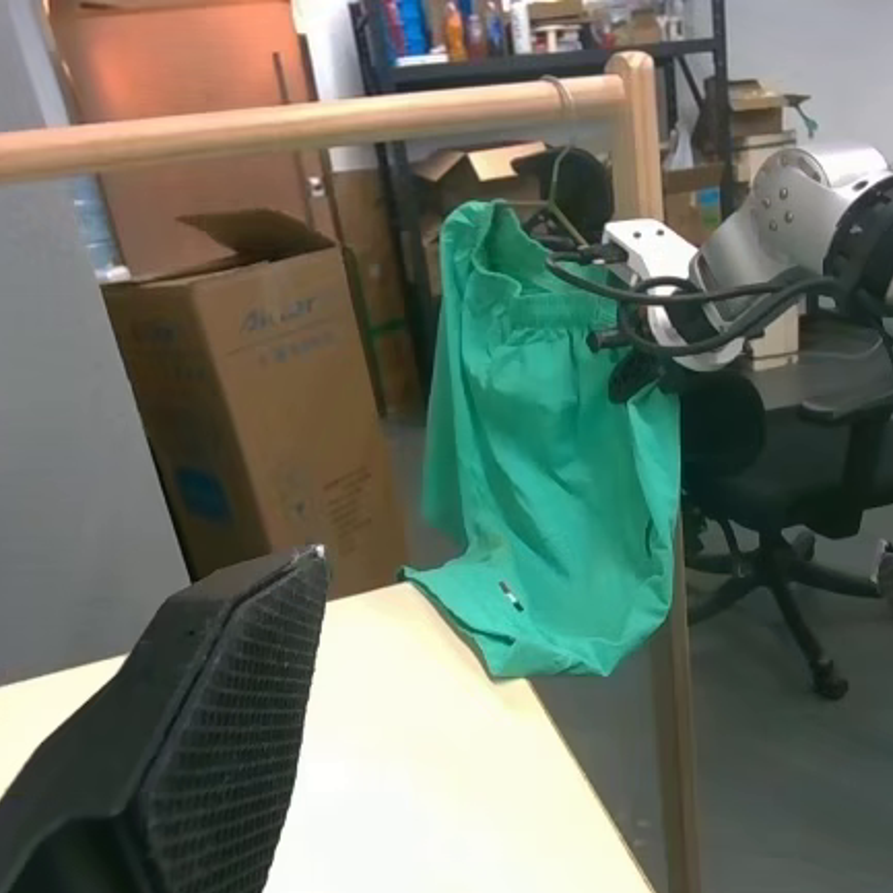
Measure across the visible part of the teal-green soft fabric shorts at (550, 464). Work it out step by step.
Real span ≈ 23.4 cm
Endpoints: (527, 676), (570, 285)
Span in the image = √((570 - 527)² + (676 - 285)²) = 393 px
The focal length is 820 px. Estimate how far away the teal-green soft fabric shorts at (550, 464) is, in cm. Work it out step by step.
Depth = focal length · real span / span in the image = 820 · 23.4 / 393 = 48.8 cm
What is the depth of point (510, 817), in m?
0.354
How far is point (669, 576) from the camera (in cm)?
49.5
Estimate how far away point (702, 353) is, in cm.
45.0
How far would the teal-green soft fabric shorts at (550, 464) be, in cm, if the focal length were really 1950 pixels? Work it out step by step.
Depth = focal length · real span / span in the image = 1950 · 23.4 / 393 = 116.1 cm
